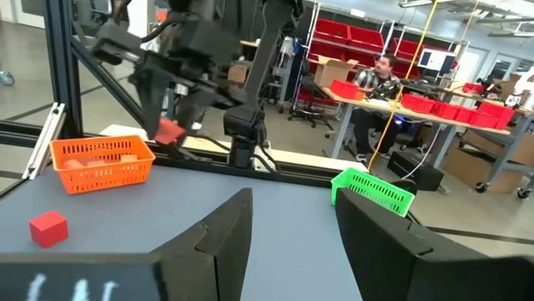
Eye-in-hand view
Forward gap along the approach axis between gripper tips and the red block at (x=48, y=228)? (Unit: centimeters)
Around 18.4 cm to go.
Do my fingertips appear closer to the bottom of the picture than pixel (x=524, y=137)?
Yes.
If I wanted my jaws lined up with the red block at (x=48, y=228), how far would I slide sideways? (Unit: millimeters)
About 286 mm left.
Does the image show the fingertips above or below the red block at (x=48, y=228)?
In the image, the fingertips are above the red block at (x=48, y=228).
